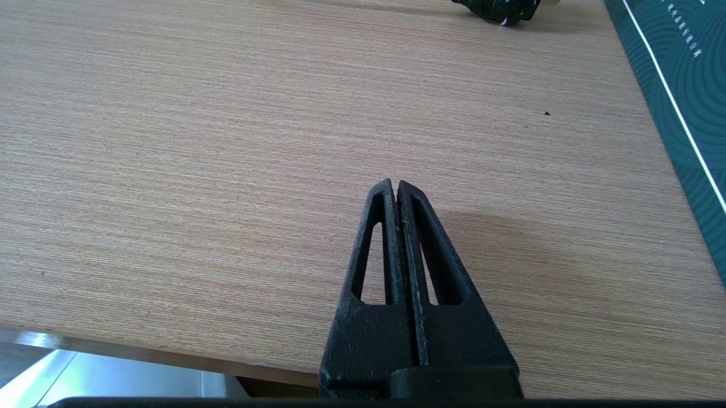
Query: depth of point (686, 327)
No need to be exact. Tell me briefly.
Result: I'd say 12 cm.
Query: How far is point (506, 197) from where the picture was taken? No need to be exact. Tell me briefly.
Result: 15 cm.
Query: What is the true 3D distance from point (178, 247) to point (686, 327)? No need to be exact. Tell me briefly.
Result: 18 cm
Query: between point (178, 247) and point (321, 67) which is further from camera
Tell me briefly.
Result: Looks like point (321, 67).
